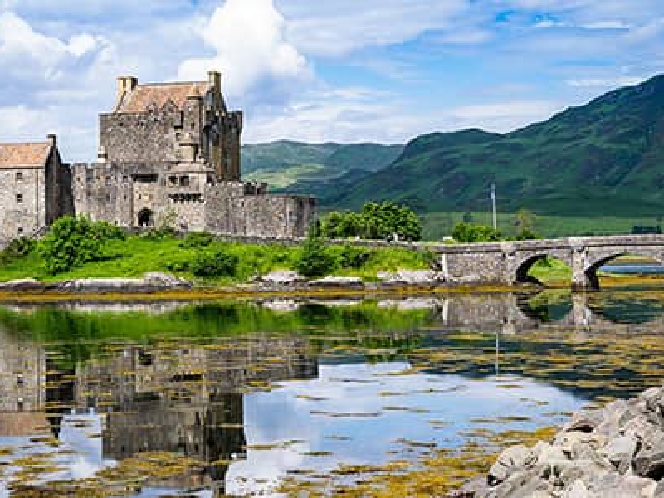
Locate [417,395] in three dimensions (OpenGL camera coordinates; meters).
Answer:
(2.38, -4.10, -33.29)

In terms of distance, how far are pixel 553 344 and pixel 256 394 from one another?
669 inches

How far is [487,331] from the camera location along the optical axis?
52582 mm

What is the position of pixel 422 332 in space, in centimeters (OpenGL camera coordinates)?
(393, -365, -5198)

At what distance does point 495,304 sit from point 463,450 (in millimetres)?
44604

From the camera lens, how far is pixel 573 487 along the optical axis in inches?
679

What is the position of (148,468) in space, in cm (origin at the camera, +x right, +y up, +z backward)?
(-365, -438, -2356)

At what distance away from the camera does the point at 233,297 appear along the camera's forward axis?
254ft

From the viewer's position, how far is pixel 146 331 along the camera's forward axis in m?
53.7

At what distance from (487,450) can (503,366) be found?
1515 cm

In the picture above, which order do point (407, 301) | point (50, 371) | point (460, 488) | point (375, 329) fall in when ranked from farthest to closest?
point (407, 301) > point (375, 329) > point (50, 371) > point (460, 488)

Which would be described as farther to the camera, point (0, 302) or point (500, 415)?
point (0, 302)

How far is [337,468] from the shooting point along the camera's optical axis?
77.6 feet

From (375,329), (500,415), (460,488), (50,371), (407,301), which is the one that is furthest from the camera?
(407,301)

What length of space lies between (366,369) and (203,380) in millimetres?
6148

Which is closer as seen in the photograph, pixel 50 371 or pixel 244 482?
pixel 244 482

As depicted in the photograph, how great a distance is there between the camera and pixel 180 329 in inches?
2142

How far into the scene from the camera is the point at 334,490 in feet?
71.4

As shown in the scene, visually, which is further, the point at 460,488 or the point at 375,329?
the point at 375,329

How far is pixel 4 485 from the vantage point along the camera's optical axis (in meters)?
22.1

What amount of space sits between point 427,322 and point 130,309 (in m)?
19.7

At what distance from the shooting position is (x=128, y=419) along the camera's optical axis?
96.7ft

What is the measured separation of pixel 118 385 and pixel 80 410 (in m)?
4.64
